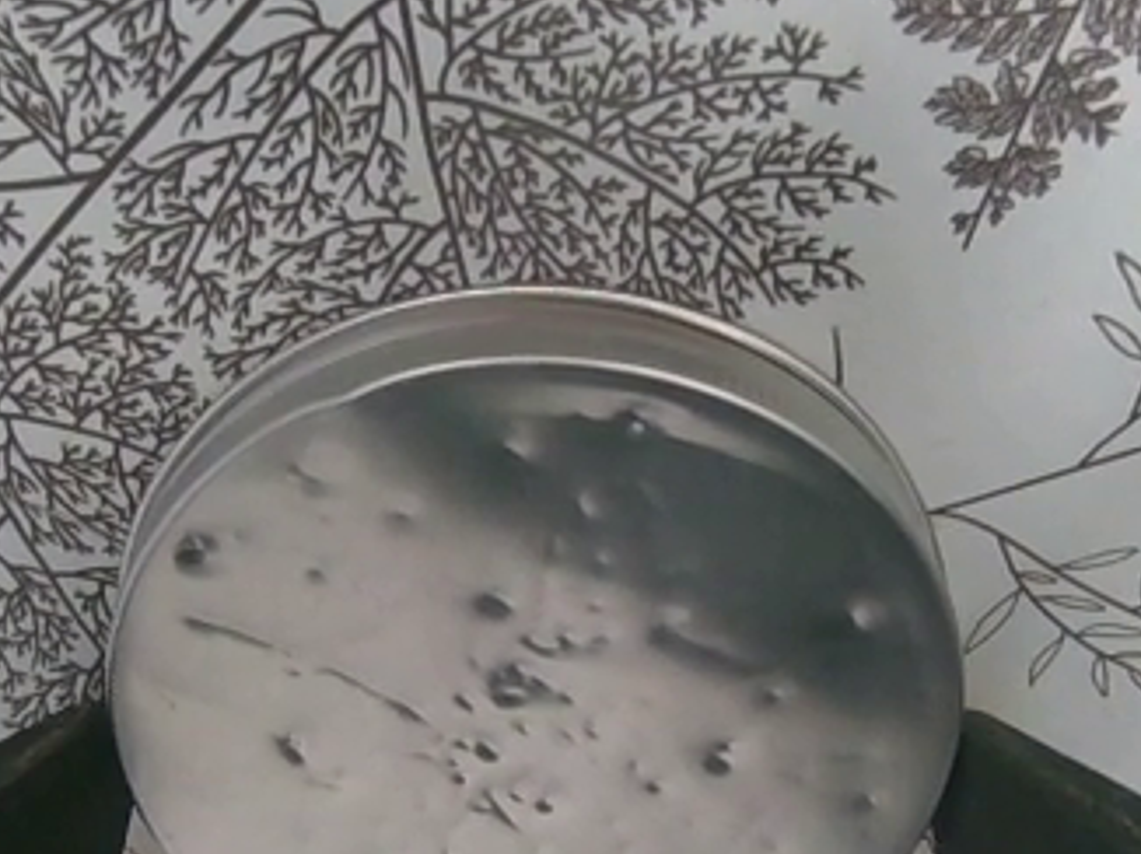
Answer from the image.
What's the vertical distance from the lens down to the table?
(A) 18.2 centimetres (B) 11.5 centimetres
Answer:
B
